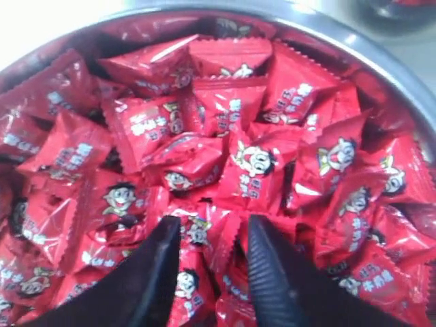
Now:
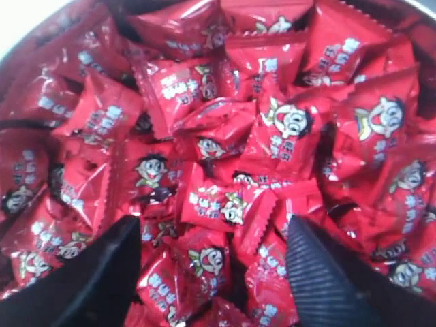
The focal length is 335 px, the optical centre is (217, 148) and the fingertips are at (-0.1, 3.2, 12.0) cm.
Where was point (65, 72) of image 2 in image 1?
[34, 111]
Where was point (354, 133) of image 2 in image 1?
[315, 169]
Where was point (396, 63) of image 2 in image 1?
[343, 104]
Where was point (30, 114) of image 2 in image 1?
out of view
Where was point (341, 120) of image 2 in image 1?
[306, 158]
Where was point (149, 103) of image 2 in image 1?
[118, 139]
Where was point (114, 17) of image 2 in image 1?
[85, 59]
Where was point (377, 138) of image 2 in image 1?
[334, 173]
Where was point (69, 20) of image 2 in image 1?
[39, 62]
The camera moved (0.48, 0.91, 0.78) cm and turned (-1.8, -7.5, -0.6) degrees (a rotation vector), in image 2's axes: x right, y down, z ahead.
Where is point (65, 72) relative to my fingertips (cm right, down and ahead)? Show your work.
Same point in image 1: (34, 111)
Lens distortion: small
Without the rotation = (34, 111) rotated by (1.8, 7.5, 0.6) degrees = (87, 101)
Parallax in y = 101 - 72 = 29 px
Pixels from centre = 101 - 148 = -47 px
Depth = (focal length * move down - pixels from centre * move ahead) / parallax = (335 * 0.91 - (-47) * 0.78) / 29 = (304.85 - (-36.66)) / 29 = 341.51 / 29 = 11.8 cm
Right of the camera = (x - centre x) * depth / focal length = (65 - 217) * 11.8 / 335 = -5.4 cm
Down from the camera = (y - centre y) * depth / focal length = (72 - 148) * 11.8 / 335 = -2.7 cm
From the fingertips = (right, down, depth) - fingertips = (-5.4, -2.7, 11.8) - (-0.1, 3.2, 12.0) = (-5.3, -5.9, -0.2) cm
Would the fingertips close on that exact spot? no
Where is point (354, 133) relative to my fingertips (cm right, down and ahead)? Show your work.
Same point in image 1: (315, 169)
Lens distortion: small
Without the rotation = (315, 169) rotated by (1.8, 7.5, 0.6) degrees = (364, 161)
Parallax in y = 161 - 133 = 28 px
Pixels from centre = 161 - 148 = 13 px
Depth = (focal length * move down - pixels from centre * move ahead) / parallax = (335 * 0.91 - 13 * 0.78) / 28 = (304.85 - 10.14) / 28 = 294.71 / 28 = 10.5 cm
Right of the camera = (x - centre x) * depth / focal length = (354 - 217) * 10.5 / 335 = 4.3 cm
Down from the camera = (y - centre y) * depth / focal length = (133 - 148) * 10.5 / 335 = -0.5 cm
From the fingertips = (right, down, depth) - fingertips = (4.3, -0.5, 10.5) - (-0.1, 3.2, 12.0) = (4.4, -3.7, -1.5) cm
Would the fingertips close on that exact spot? no
